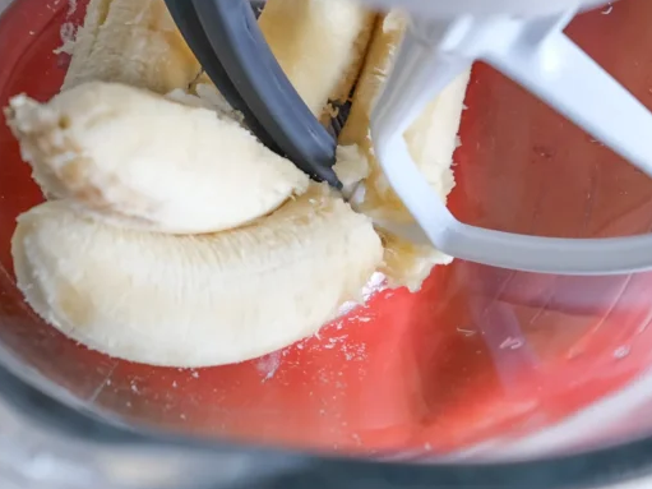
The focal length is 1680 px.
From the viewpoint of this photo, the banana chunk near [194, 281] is 41.7 centimeters away.
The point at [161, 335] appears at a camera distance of 41.7 centimeters.
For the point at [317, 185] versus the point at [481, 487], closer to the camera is the point at [481, 487].
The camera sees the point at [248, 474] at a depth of 34.4 centimeters.
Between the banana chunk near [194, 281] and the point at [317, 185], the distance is 5.8 centimeters.
